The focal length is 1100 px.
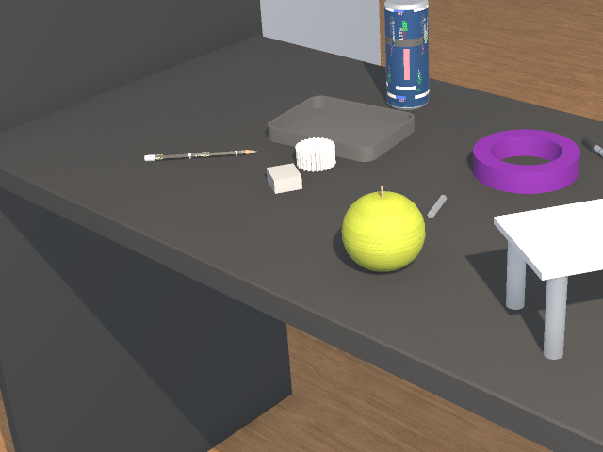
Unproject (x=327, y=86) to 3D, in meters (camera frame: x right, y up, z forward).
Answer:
(0.034, 0.186, 1.456)

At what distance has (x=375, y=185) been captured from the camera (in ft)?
3.882

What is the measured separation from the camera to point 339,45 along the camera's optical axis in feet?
9.658

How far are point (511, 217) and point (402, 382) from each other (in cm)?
112.3

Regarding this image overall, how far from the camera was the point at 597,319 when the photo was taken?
0.931m

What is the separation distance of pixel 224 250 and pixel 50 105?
469 millimetres

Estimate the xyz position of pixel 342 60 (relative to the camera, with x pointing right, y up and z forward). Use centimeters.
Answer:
(5.8, 23.2, 154.0)

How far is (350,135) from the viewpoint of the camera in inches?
51.20

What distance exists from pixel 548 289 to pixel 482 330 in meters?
0.089

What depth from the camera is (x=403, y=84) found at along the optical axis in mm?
1346

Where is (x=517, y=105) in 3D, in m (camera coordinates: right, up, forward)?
(0.267, 0.148, 1.355)

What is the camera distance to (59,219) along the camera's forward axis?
1.493m

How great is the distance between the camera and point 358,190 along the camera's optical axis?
117.6 cm

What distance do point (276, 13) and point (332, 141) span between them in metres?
1.560

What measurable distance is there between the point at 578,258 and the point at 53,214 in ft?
2.746

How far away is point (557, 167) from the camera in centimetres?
114.1

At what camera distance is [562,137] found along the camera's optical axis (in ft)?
3.960

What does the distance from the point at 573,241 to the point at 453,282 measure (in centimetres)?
14.9
